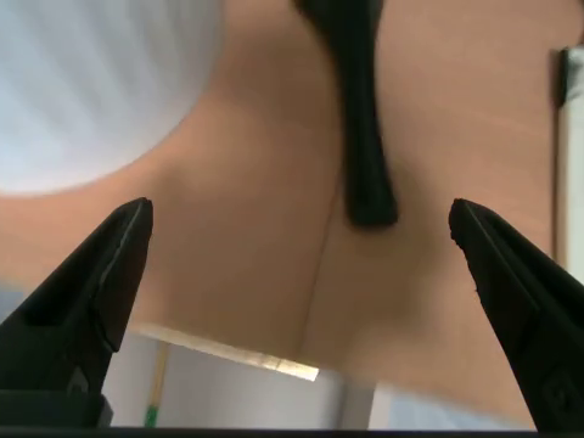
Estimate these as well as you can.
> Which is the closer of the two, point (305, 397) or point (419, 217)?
point (419, 217)
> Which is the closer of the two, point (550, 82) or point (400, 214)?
point (400, 214)
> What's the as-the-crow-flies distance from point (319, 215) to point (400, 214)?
about 3.7 centimetres
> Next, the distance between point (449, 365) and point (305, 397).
about 41.0 centimetres
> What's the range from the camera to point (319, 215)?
about 17.7 centimetres
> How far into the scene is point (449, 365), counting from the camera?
about 16.4 centimetres
